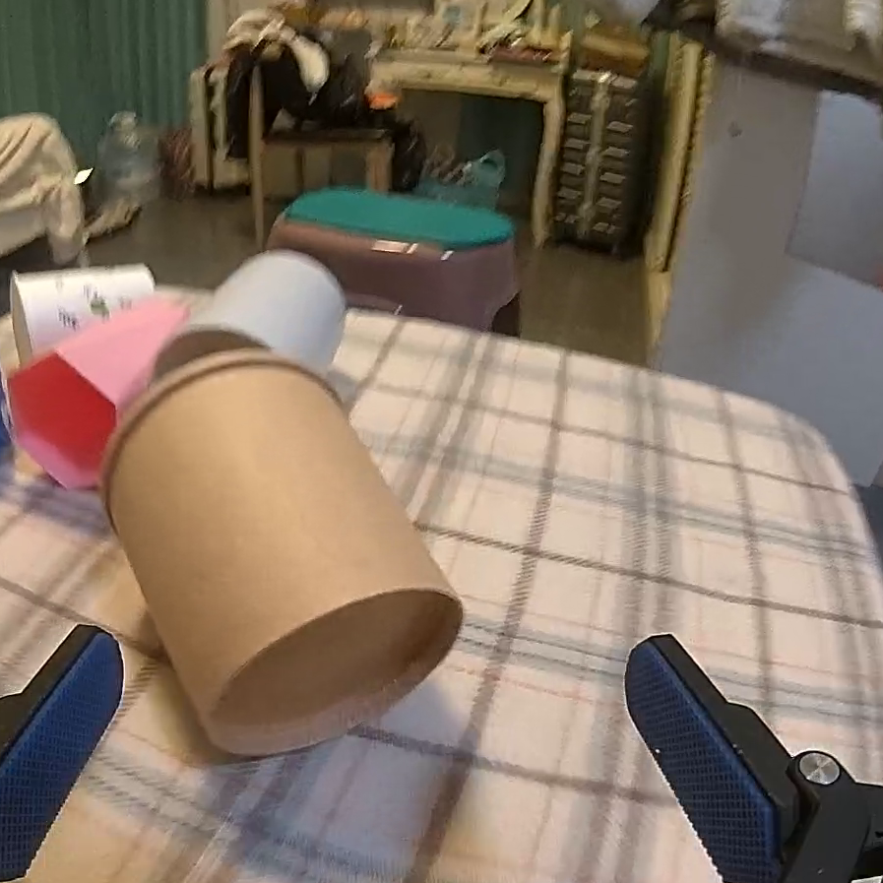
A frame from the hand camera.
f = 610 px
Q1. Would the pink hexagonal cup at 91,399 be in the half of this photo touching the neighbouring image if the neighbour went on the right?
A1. no

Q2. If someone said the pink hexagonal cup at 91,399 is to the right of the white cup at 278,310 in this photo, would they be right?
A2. no

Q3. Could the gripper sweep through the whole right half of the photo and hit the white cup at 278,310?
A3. no

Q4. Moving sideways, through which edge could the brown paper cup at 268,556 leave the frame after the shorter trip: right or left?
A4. left

